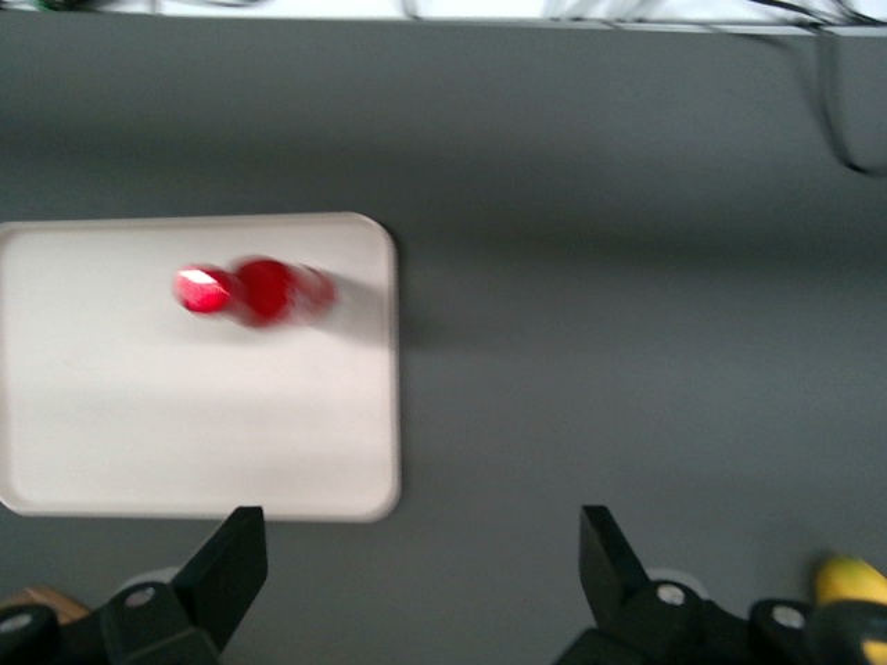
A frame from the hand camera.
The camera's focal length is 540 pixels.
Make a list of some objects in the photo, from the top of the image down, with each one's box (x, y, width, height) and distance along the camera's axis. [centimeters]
white tray: [0, 213, 399, 308], 48.3 cm
red plastic object: [175, 258, 162, 69], 34.0 cm
yellow object: [815, 556, 72, 109], 43.2 cm

